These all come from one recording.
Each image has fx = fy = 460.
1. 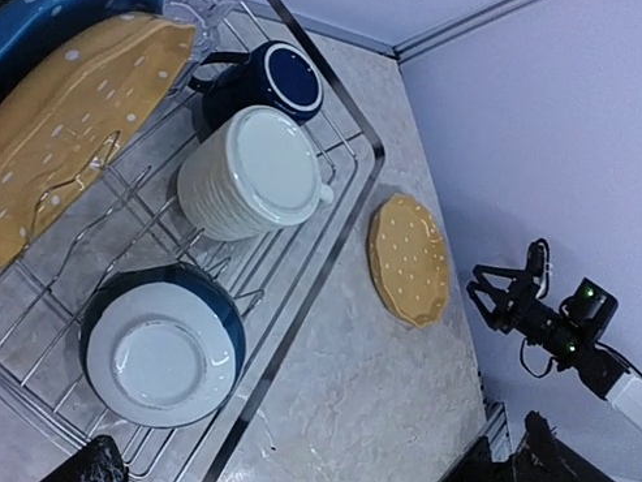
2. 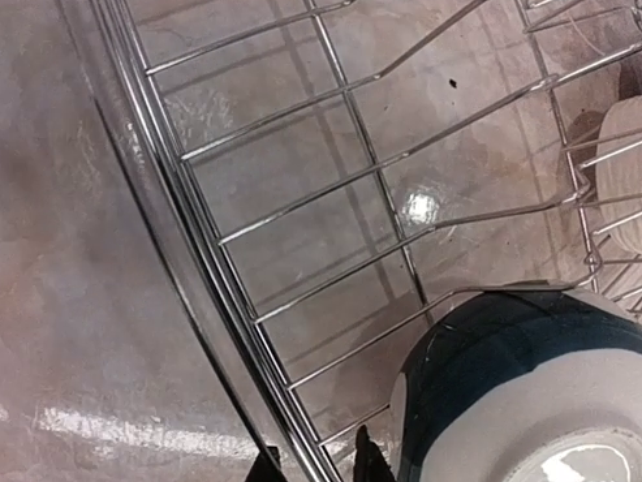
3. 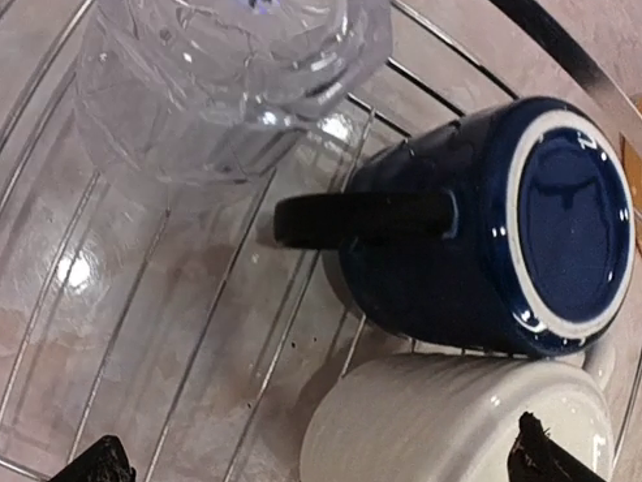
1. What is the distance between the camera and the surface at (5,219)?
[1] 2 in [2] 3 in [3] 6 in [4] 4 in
[3] 6 in
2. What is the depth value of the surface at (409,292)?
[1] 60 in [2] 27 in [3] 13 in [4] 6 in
[4] 6 in
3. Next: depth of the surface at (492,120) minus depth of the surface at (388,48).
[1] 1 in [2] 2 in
[1] 1 in
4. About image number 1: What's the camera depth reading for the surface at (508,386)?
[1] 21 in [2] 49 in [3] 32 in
[3] 32 in
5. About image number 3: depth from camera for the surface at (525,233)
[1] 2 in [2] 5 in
[2] 5 in
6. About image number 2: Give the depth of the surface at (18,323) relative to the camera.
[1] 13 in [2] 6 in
[2] 6 in
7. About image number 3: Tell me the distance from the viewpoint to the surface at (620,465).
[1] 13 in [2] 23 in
[1] 13 in
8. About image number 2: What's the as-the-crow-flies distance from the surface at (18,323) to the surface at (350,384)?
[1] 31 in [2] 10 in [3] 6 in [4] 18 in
[3] 6 in
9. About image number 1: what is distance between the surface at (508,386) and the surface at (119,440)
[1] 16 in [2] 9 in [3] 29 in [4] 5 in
[3] 29 in
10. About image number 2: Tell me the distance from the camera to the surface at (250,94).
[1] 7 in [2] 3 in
[1] 7 in
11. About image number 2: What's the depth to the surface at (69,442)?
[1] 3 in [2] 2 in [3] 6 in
[3] 6 in
